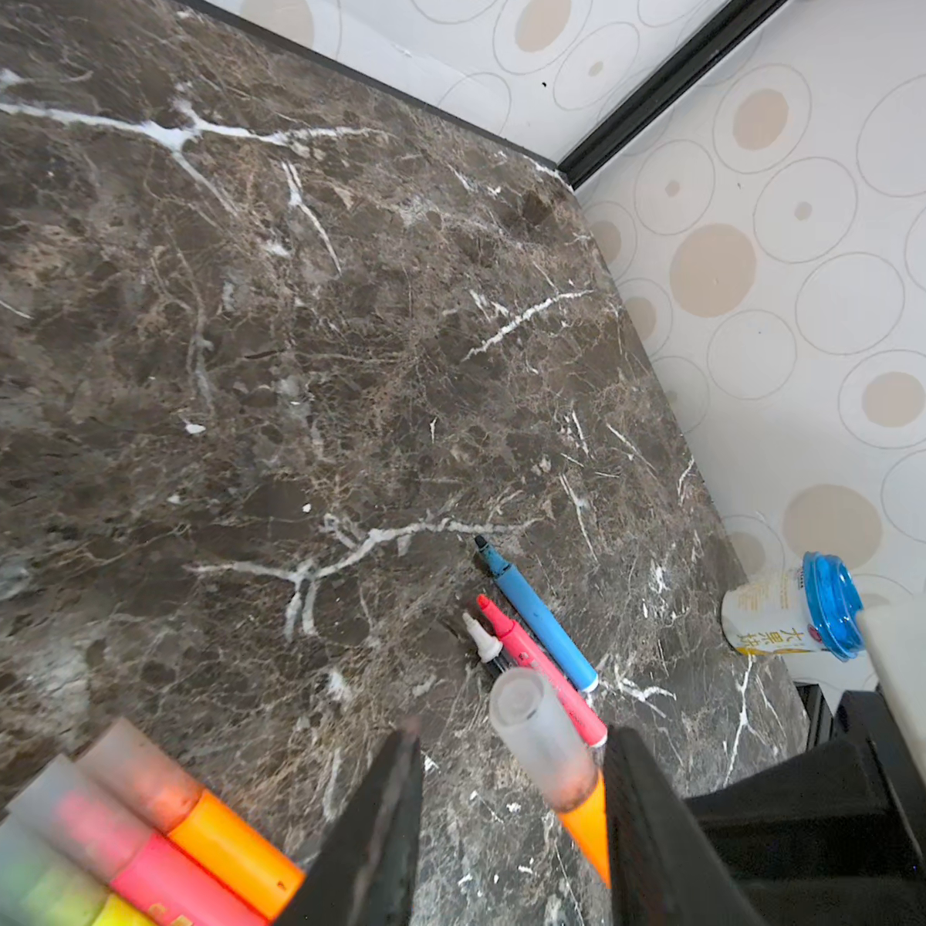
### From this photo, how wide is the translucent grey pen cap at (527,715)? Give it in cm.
1.5cm.

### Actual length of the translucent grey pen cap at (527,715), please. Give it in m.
0.036m.

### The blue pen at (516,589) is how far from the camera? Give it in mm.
316mm.

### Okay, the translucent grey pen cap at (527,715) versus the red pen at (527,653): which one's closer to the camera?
The translucent grey pen cap.

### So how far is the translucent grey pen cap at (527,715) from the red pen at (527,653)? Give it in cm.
19.4cm.

